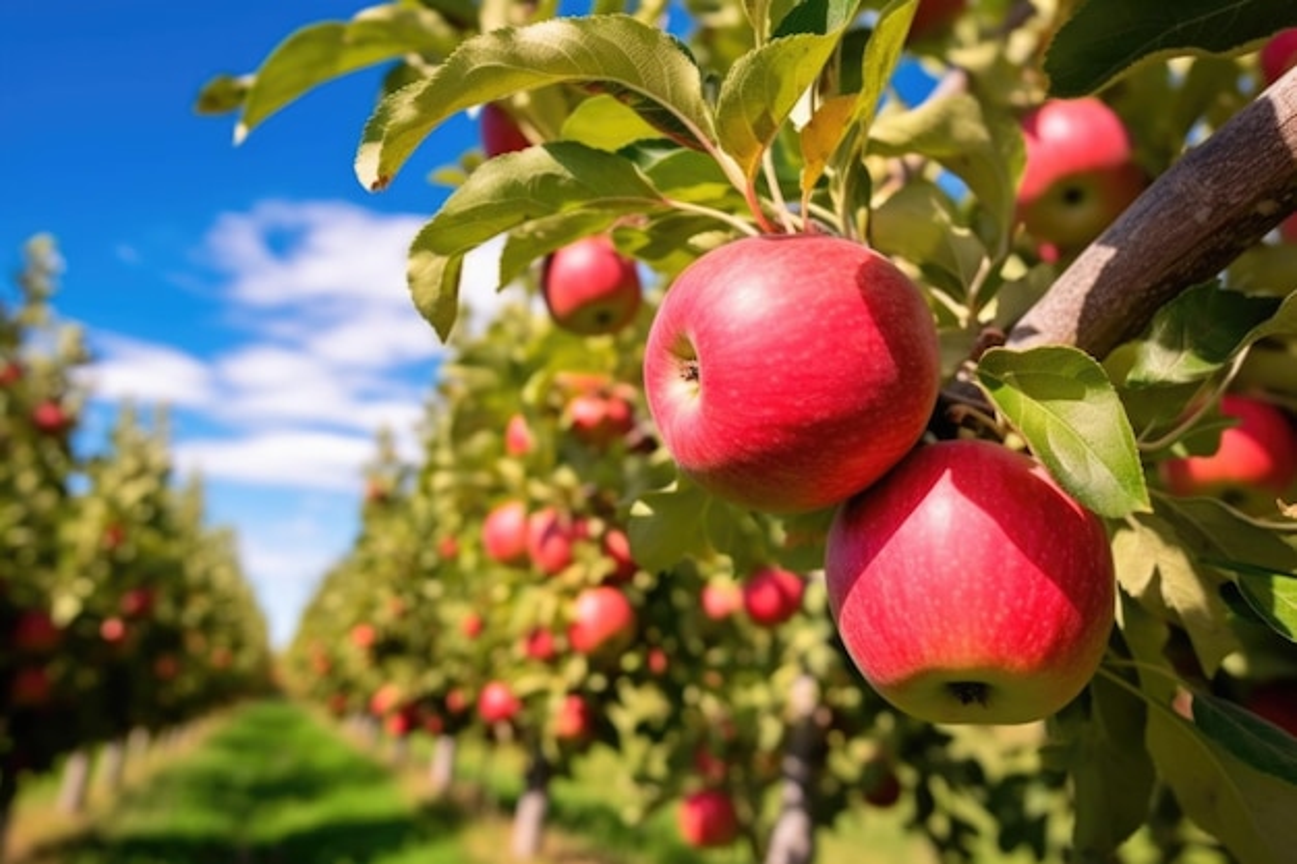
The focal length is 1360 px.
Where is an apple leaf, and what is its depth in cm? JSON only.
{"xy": [543, 65], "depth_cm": 36.9}
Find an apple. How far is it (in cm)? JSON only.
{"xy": [790, 369], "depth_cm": 35.9}
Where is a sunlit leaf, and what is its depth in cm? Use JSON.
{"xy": [1070, 423], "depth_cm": 34.3}
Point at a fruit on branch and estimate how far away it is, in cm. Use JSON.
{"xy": [970, 587], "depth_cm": 36.2}
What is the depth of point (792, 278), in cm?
36.5
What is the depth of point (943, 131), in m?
0.460
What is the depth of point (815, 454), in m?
0.362
